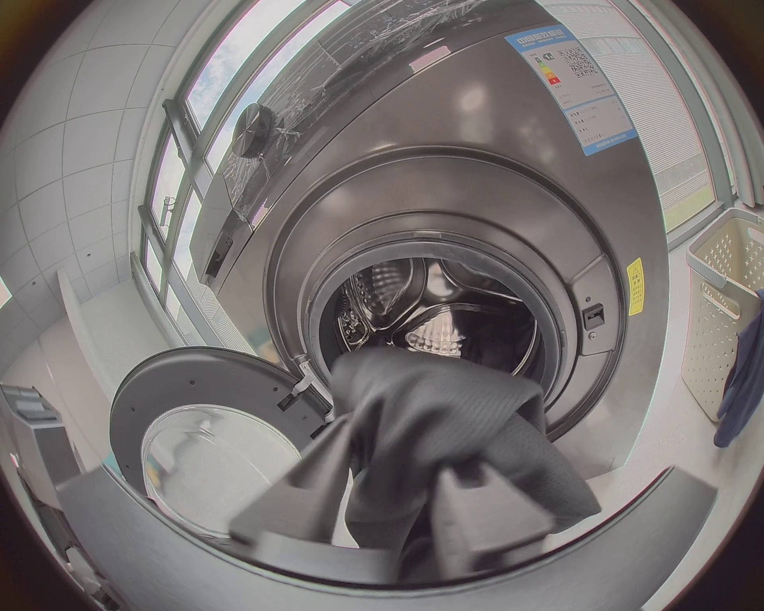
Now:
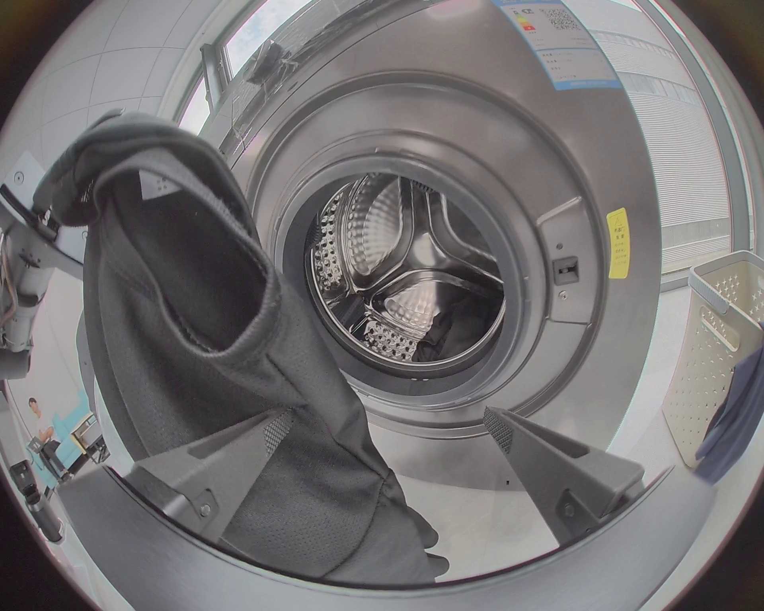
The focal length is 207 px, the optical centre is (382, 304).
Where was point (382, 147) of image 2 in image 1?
[420, 233]
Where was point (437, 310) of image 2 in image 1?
[462, 336]
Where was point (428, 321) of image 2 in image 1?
[453, 348]
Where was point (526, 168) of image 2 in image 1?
[559, 239]
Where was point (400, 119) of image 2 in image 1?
[434, 199]
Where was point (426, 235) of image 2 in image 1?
[437, 270]
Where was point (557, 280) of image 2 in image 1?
[586, 325]
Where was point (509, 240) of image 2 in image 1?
[547, 303]
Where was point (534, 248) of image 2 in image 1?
[567, 305]
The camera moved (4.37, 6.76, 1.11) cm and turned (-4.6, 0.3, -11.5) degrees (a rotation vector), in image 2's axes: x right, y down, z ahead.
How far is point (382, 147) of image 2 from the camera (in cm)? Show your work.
Same point in image 1: (420, 233)
Lens distortion: too large to triangulate
Estimated depth ≈ 15.4 cm
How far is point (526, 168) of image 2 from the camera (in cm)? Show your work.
Same point in image 1: (559, 239)
Lens distortion: too large to triangulate
Estimated depth ≈ 11.6 cm
